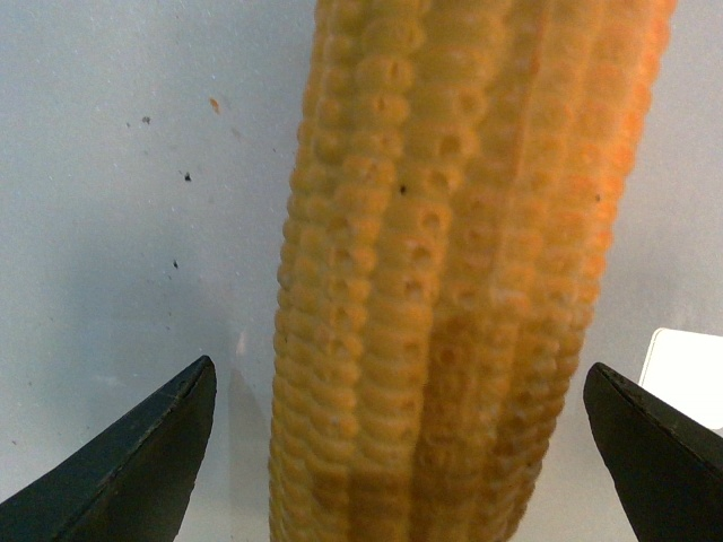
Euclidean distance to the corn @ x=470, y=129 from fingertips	6 cm
